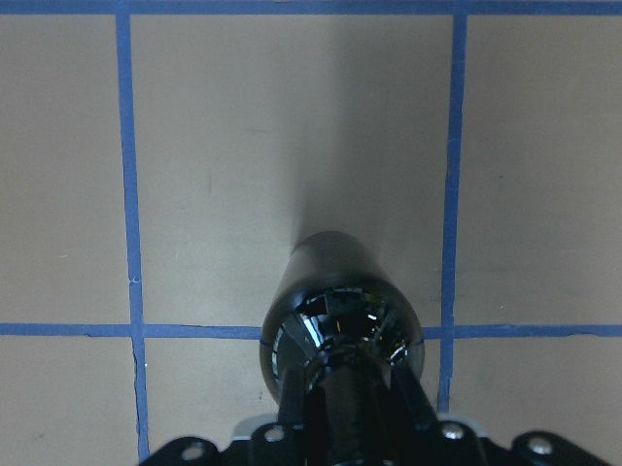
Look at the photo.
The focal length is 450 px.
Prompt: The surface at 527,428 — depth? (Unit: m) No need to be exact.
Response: about 0.37m

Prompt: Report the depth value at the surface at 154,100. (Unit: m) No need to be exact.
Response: about 0.33m

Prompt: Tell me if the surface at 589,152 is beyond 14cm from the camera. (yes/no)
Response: yes

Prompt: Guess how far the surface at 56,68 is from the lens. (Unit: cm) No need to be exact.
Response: about 32cm

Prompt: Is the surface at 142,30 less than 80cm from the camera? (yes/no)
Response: yes

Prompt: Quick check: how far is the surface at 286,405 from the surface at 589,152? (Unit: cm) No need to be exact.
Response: about 31cm

